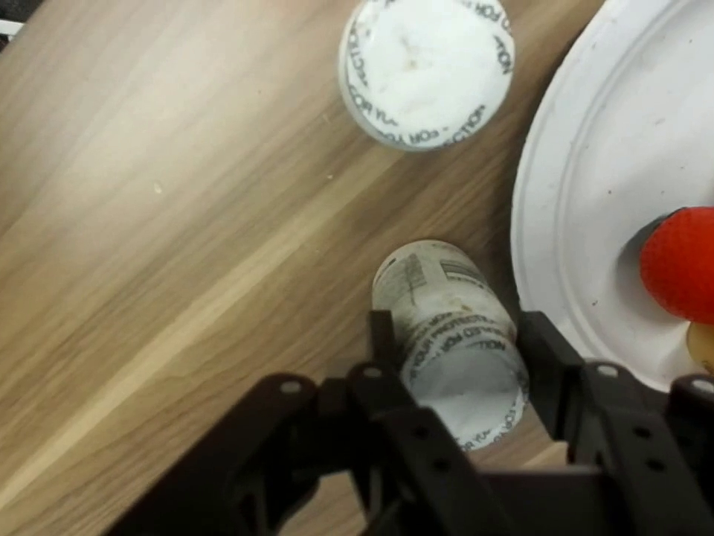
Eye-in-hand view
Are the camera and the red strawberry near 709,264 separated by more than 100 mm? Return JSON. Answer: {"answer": true}
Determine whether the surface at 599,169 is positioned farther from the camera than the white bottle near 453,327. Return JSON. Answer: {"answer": true}
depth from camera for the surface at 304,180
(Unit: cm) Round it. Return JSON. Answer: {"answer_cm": 22}
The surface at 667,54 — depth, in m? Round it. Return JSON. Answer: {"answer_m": 0.20}
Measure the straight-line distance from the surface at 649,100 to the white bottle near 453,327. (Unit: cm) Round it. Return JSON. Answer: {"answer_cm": 13}
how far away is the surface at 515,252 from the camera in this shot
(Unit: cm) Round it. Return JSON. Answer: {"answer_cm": 21}
